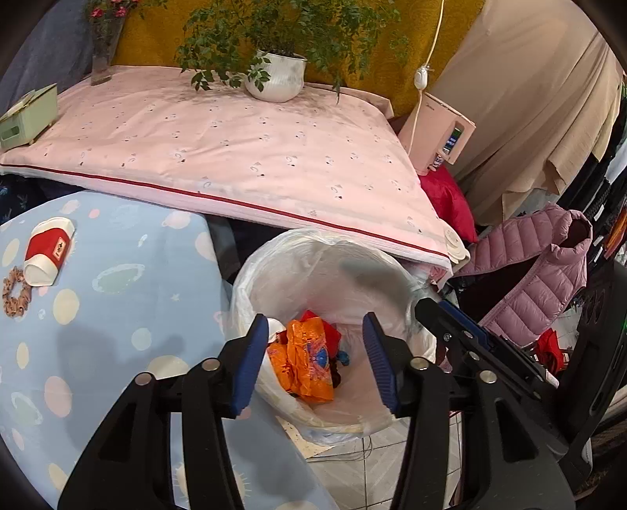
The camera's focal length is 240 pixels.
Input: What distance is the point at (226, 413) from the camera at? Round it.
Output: Looking through the camera, the point at (226, 413) is about 0.06 m away.
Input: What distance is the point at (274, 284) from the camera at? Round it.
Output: Looking through the camera, the point at (274, 284) is about 0.34 m away.
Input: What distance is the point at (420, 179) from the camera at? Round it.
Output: Looking through the camera, the point at (420, 179) is about 0.66 m away.
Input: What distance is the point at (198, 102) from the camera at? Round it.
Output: Looking through the camera, the point at (198, 102) is about 0.44 m away.
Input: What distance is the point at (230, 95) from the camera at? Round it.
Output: Looking through the camera, the point at (230, 95) is about 0.51 m away.
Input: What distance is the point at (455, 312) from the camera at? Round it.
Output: Looking through the camera, the point at (455, 312) is about 0.16 m away.
